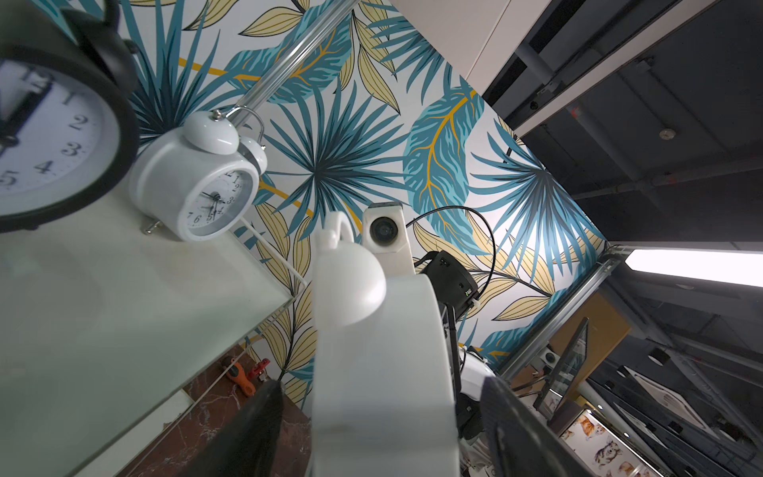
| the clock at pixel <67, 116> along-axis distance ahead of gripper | 7.0 centimeters. |
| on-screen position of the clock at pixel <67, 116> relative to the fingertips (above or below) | Above. |
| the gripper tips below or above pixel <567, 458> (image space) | Above. |
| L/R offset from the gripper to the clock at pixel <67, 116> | Left by 14.3 centimeters. |
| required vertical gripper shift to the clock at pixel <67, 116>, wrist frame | Up by 7.9 centimeters. |
